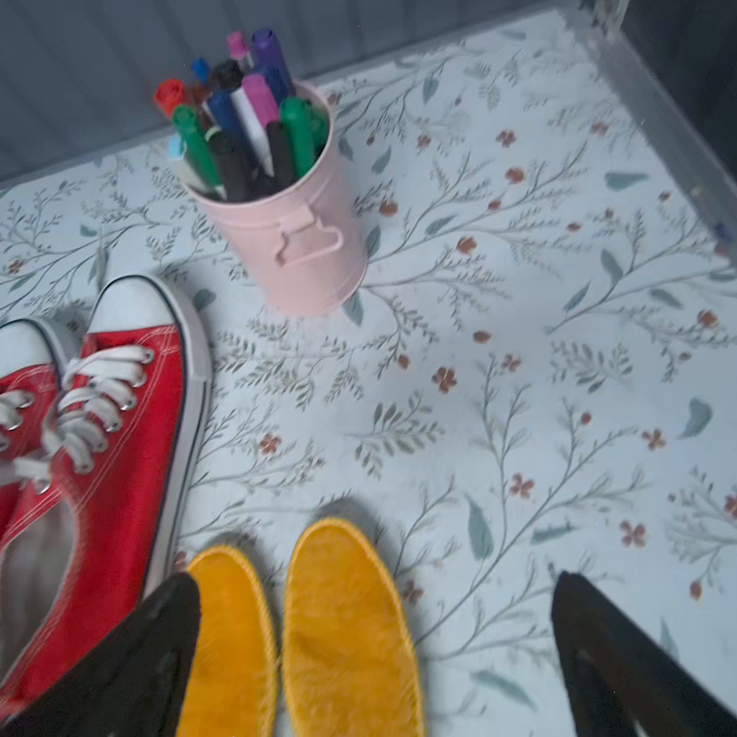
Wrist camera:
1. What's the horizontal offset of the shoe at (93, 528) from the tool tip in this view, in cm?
16.3 cm to the left
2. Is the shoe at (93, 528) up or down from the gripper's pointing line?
Down
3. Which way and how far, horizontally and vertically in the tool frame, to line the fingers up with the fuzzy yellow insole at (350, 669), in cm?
1.6 cm to the left, 14.7 cm down
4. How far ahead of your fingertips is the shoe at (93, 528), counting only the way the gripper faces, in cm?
Approx. 10.5 cm
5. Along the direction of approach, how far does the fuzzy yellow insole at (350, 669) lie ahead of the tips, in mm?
Approx. 66 mm
